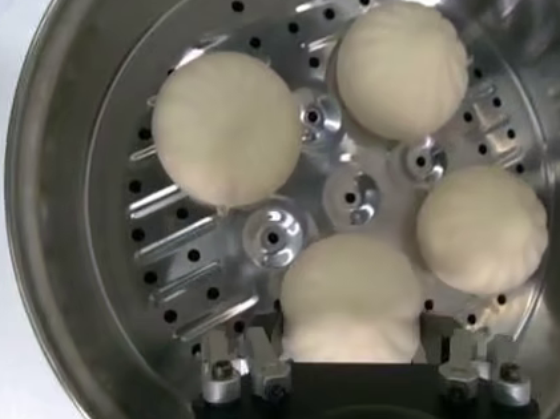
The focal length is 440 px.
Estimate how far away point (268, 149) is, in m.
0.209
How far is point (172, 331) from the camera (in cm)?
23.0
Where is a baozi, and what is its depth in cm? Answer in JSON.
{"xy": [228, 128], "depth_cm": 20.3}
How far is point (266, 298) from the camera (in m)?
0.243
